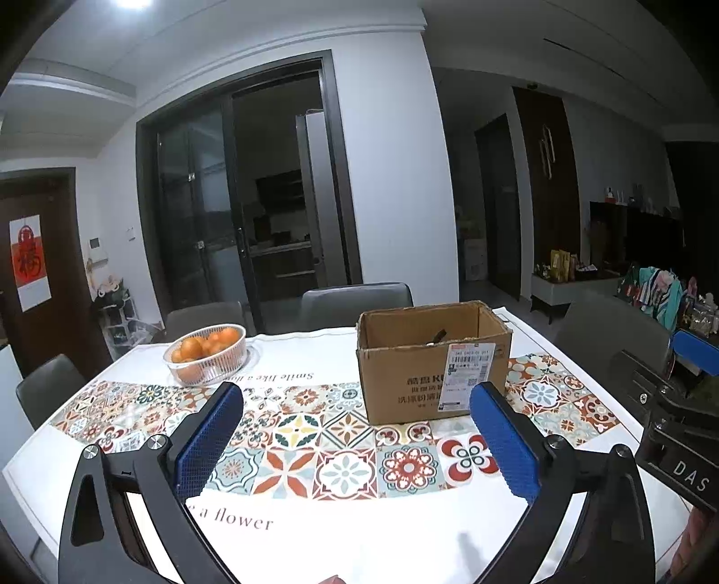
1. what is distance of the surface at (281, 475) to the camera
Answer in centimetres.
34.4 cm
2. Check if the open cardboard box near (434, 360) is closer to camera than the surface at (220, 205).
yes
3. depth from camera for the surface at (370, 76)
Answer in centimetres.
122.7 cm
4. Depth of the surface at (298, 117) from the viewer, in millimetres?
1563 mm
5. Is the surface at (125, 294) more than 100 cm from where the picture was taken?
yes
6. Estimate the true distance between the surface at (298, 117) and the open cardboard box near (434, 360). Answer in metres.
1.886 m
